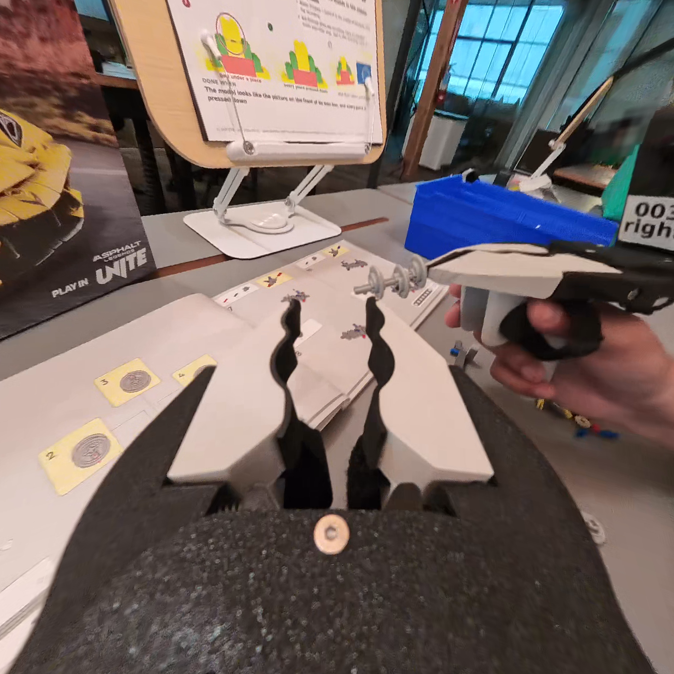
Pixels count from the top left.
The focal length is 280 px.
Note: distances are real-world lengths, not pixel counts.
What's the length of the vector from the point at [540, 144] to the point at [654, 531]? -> Roughly 5930 mm.
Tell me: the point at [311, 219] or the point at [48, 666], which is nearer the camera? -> The point at [48, 666].
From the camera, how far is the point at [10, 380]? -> Roughly 203 mm.
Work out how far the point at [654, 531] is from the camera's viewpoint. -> Roughly 206 mm.
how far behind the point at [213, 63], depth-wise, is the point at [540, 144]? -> Roughly 4094 mm.
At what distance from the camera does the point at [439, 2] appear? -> Roughly 4411 mm.
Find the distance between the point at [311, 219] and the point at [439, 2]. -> Roughly 6519 mm.
